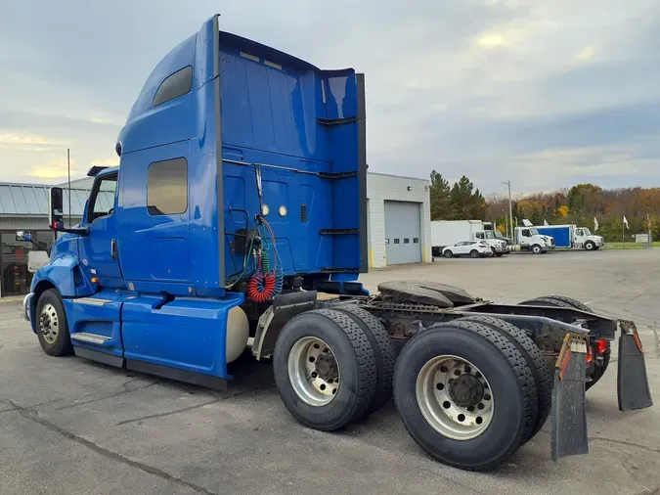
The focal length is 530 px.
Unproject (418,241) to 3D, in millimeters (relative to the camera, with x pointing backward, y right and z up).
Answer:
(-34625, 5795, 419)

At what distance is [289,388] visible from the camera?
15.4 ft

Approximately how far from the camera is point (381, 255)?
30281mm

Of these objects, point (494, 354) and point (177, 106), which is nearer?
point (494, 354)

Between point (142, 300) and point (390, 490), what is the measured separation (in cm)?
391

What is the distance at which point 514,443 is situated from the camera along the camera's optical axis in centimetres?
342

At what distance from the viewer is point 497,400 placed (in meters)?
3.47

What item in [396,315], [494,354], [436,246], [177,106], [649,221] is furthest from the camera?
[649,221]

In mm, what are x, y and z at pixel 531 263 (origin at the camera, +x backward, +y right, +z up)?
(-30469, 11673, -935)

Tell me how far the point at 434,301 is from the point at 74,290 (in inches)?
199

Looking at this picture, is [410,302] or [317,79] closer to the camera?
[410,302]

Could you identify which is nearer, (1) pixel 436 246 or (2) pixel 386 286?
(2) pixel 386 286

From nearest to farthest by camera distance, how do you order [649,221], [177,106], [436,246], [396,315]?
1. [396,315]
2. [177,106]
3. [436,246]
4. [649,221]

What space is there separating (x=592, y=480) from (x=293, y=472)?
6.57ft

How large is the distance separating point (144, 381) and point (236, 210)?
2.42 m

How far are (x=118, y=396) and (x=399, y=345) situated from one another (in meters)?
3.11

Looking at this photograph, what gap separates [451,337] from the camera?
371 cm

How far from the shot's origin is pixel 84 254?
7203 millimetres

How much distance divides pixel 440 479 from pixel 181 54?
4839mm

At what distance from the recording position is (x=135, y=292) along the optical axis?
648 cm

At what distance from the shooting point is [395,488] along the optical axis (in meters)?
3.41

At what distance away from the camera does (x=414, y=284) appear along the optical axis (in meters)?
5.23

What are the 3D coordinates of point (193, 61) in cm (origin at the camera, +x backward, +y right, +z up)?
(-546, -142, 193)
